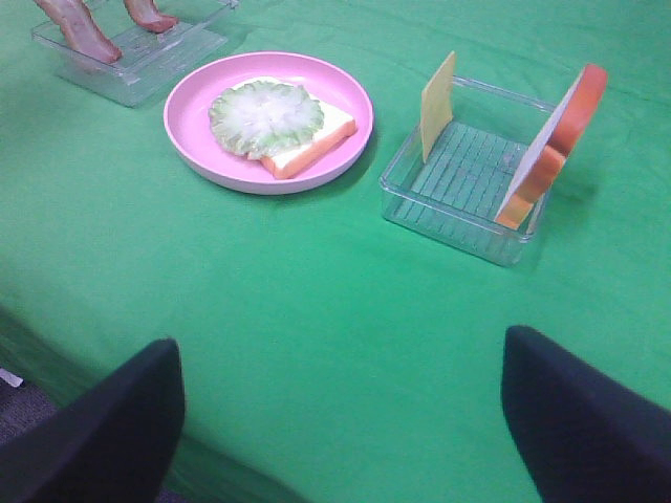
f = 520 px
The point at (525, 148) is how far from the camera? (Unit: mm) Maybe 553 millimetres.
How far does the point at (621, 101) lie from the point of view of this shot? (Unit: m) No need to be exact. Depth: 0.62 metres.
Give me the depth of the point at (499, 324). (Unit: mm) Maybe 410 millimetres.
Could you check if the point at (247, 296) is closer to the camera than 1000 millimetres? yep
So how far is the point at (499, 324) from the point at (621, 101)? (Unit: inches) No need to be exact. Somewhere around 15 inches.
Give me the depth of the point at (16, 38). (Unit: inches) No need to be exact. Approximately 25 inches.
